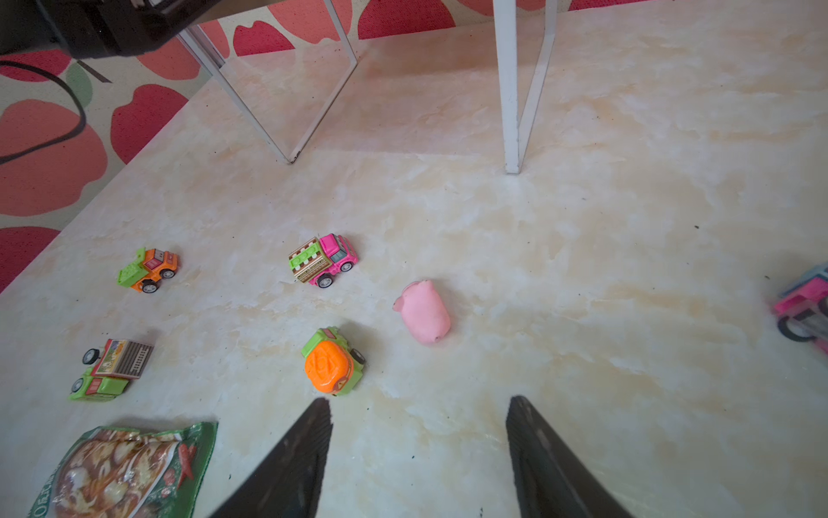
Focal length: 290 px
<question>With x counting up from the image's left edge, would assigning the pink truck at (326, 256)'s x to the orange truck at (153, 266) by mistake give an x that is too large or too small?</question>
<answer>too large</answer>
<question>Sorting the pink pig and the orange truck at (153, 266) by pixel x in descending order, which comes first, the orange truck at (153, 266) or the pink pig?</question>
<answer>the pink pig</answer>
